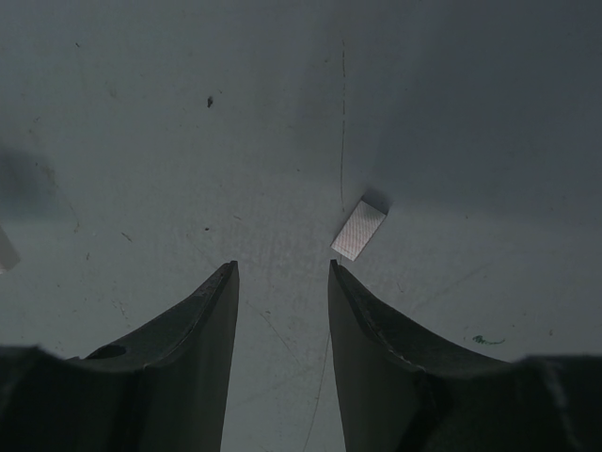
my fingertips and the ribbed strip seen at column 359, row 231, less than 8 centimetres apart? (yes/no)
yes
